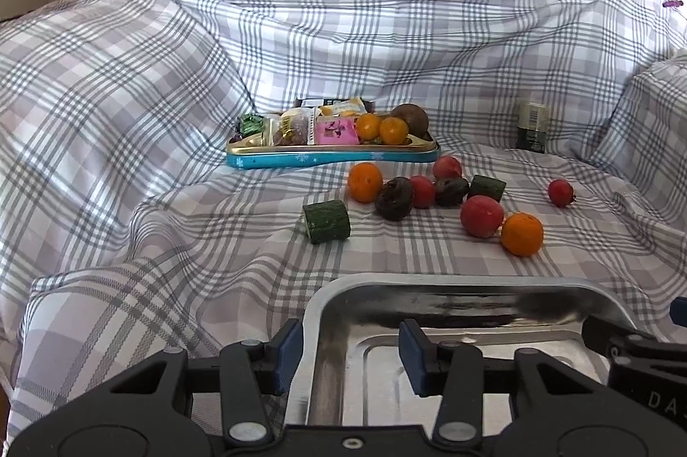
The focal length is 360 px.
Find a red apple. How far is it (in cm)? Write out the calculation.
Location: (482, 216)
Edges: (474, 237), (488, 196)
Size in pixels = √((488 − 474)² + (237 − 196)²) = 43 px
True size ≈ 4.1 cm
Depth = focal length × true size ÷ size in pixels = 360 × 4.1 ÷ 43 = 34.3 cm
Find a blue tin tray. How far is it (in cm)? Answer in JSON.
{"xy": [331, 154], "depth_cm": 45.5}
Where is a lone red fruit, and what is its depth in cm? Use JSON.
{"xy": [560, 192], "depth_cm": 37.9}
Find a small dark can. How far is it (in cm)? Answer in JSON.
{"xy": [532, 126], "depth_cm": 53.9}
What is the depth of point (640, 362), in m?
0.101
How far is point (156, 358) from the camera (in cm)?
8.3
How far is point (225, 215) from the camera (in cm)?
35.3
